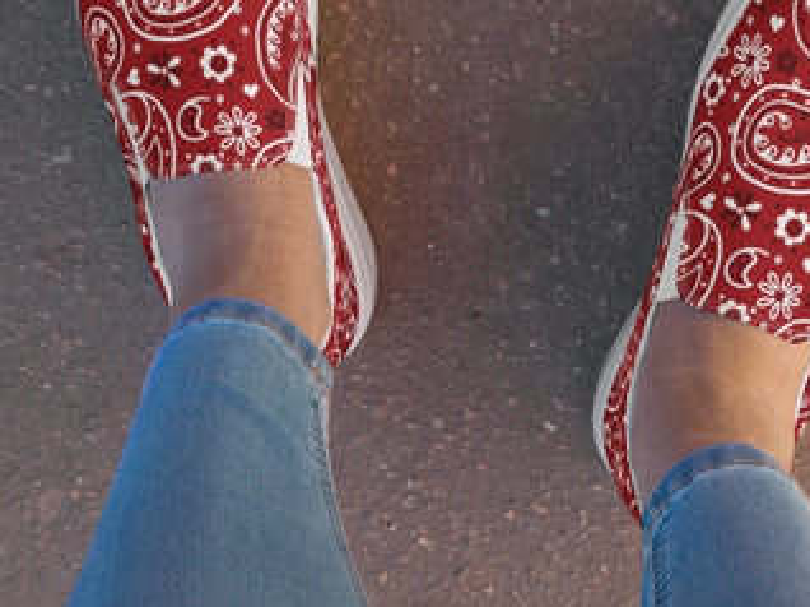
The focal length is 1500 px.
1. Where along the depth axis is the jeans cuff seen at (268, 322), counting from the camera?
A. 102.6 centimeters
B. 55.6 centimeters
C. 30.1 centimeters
B
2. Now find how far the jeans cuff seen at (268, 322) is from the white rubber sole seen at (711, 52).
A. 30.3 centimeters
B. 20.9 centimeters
B
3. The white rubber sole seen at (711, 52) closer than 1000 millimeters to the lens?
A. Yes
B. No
A
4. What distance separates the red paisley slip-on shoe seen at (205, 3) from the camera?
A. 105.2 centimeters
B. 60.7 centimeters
B
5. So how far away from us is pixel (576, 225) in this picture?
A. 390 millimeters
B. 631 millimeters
B
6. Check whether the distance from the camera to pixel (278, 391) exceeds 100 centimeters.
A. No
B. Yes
A
